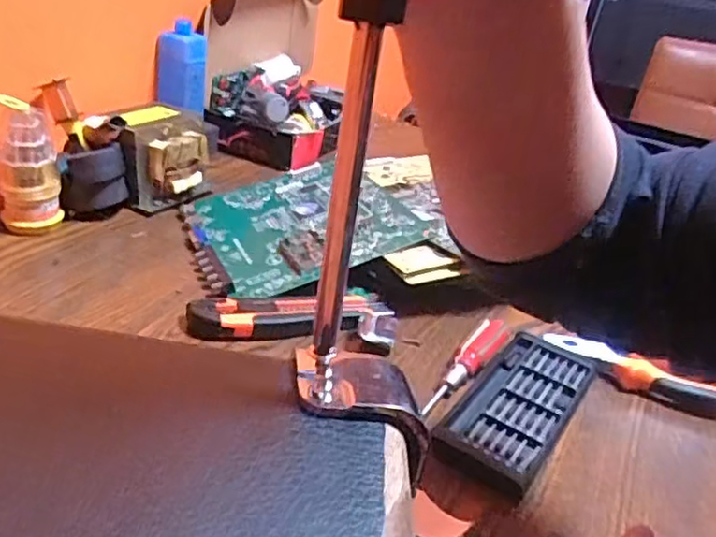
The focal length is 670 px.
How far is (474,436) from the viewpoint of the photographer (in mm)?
428

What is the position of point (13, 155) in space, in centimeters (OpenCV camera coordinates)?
(-29.2, -9.6, 55.4)

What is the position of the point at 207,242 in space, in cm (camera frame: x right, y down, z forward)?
(-13.7, -2.3, 60.7)

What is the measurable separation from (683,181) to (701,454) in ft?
0.850

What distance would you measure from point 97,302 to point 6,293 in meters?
0.069

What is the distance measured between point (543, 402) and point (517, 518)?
0.330 feet

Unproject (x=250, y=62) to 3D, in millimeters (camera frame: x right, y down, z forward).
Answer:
(-142, -272, 883)

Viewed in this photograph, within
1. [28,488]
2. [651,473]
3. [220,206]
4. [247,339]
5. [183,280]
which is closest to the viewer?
[28,488]

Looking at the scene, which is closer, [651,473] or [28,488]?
[28,488]

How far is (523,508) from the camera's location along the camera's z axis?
15.77 inches

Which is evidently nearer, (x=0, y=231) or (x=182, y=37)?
(x=0, y=231)

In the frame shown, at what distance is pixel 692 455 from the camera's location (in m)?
0.465

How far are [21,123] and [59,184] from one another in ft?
0.203

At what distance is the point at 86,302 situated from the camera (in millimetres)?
508

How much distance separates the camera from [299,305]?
1.727ft

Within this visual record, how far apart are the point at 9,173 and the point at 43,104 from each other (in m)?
0.077

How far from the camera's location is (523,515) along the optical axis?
1.302 ft

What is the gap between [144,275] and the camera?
1.849 ft

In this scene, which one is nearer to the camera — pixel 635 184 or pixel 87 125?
pixel 635 184

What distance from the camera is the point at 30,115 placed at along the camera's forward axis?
1.813ft

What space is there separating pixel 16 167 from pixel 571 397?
18.79 inches

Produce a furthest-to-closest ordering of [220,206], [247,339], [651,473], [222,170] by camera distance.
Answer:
1. [222,170]
2. [220,206]
3. [247,339]
4. [651,473]

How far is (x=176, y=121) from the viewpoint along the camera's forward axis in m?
0.685
